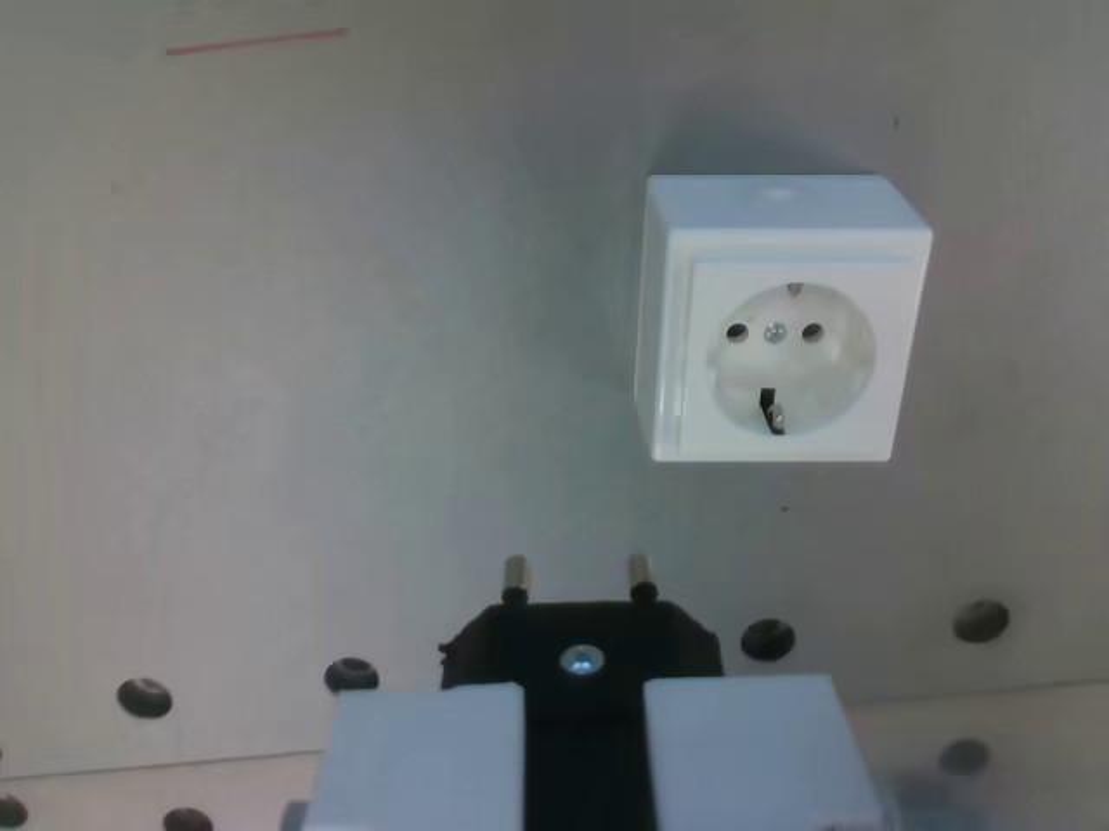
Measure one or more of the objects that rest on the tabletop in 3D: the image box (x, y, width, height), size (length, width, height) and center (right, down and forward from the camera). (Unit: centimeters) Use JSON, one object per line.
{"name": "white power socket", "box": [634, 175, 298, 286], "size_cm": [6.2, 6.1, 5.3], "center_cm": [5.3, -2.8, 27.1]}

